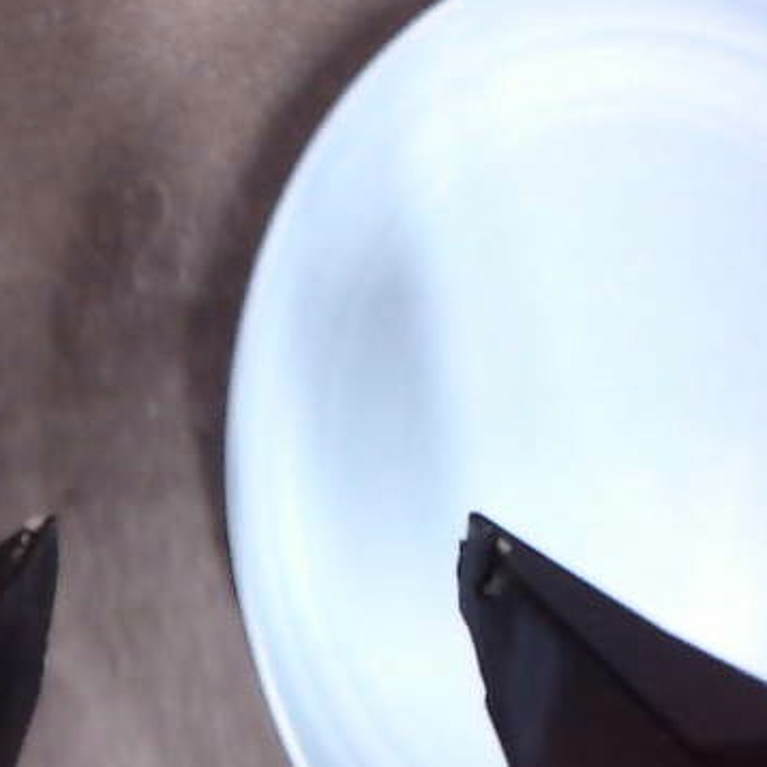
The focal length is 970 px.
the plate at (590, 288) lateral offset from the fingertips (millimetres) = right: 67
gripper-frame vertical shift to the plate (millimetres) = up: 13
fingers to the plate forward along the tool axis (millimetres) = 87
